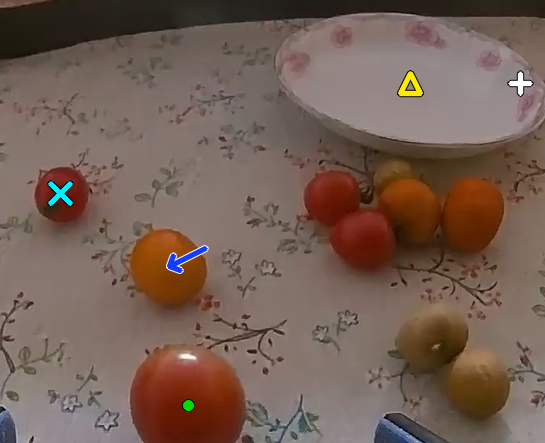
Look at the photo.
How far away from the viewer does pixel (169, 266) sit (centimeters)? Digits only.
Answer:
23.7
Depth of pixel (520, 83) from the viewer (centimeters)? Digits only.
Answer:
35.3
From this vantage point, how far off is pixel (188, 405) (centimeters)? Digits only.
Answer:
17.3
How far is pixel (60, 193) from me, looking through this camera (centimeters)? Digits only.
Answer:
27.8
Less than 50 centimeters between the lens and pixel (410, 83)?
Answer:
yes
